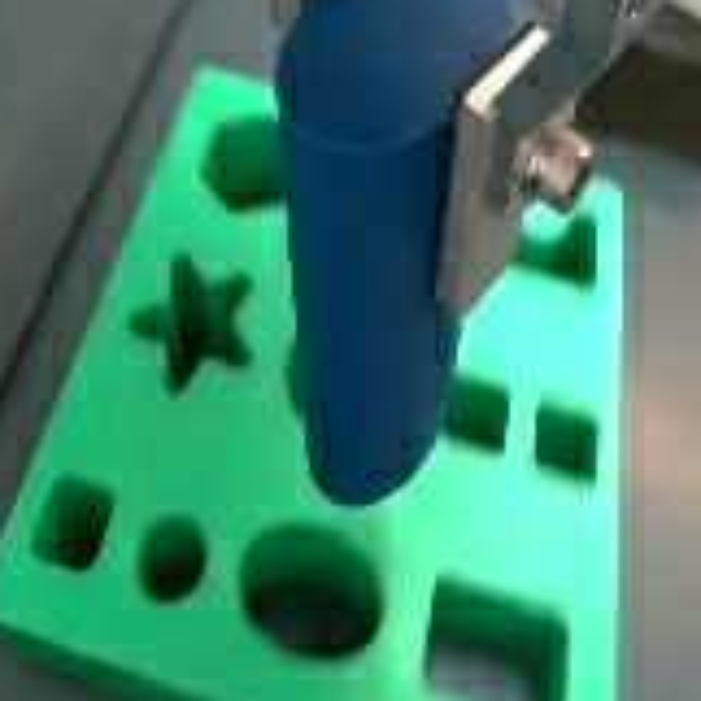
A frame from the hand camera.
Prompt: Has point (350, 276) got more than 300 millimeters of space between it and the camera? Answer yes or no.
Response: no

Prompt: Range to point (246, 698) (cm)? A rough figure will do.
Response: 24 centimeters

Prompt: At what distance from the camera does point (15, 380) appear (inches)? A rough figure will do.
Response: 13 inches

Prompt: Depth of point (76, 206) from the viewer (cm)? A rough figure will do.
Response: 38 centimeters

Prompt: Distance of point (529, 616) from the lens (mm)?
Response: 263 millimeters

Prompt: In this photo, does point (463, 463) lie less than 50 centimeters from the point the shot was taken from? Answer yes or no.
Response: yes

